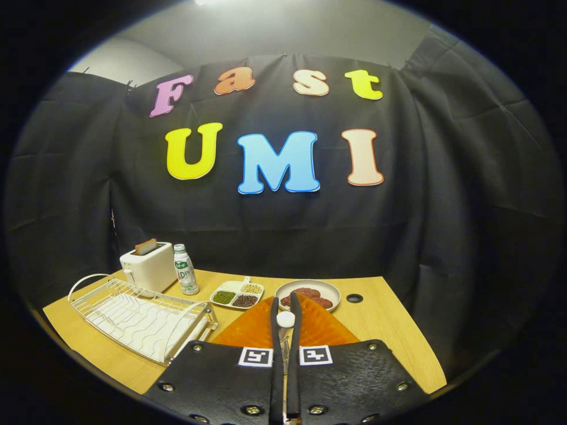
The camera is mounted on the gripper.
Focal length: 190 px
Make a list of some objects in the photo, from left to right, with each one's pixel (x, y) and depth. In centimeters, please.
- bread slice: [143, 248], 53.2 cm
- white toaster: [153, 271], 49.9 cm
- colorful letter cutout: [176, 165], 79.0 cm
- white bottle: [185, 271], 53.0 cm
- white divided plate: [234, 286], 61.5 cm
- colorful letter cutout: [296, 154], 77.6 cm
- colorful letter cutout: [308, 82], 71.7 cm
- white divided plate: [328, 291], 58.3 cm
- colorful letter cutout: [364, 172], 76.8 cm

